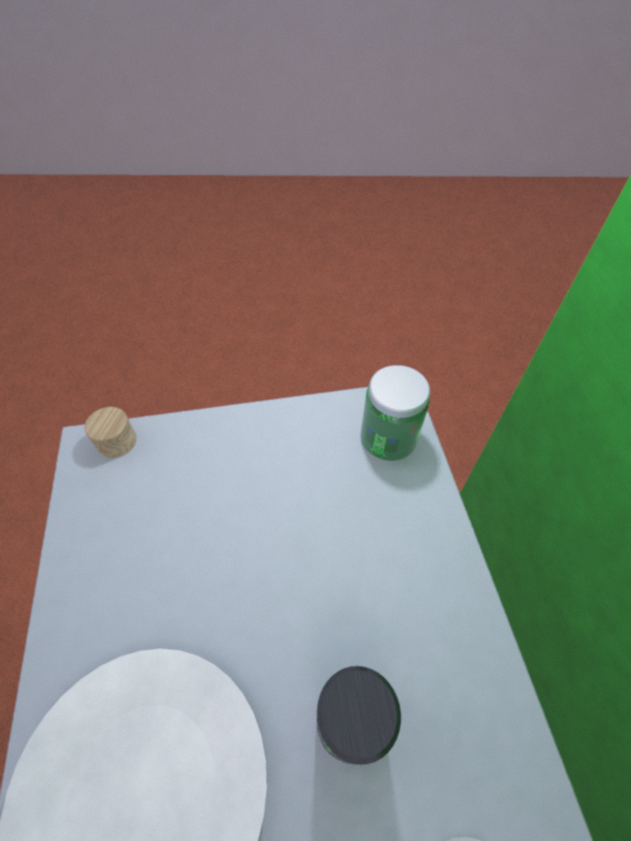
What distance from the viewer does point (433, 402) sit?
1536 mm

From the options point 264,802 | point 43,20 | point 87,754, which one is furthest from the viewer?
point 43,20

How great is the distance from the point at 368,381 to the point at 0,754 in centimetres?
132.0

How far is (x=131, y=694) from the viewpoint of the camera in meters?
0.474

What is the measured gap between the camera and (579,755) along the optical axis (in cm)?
76.8

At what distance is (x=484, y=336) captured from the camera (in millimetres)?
1714

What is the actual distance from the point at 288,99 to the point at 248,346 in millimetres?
1241

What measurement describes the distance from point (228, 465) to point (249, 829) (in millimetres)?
376

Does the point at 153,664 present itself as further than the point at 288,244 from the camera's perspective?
No

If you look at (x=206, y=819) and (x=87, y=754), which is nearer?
(x=206, y=819)

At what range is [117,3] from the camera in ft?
6.041

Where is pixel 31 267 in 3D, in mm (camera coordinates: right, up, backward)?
(-1163, 628, -1946)

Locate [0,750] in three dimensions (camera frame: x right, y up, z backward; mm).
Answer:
(-662, -693, -998)

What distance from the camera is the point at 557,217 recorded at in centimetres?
215.9

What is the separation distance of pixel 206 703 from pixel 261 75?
2.353 metres

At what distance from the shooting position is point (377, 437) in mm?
602

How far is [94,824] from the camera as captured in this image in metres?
0.419
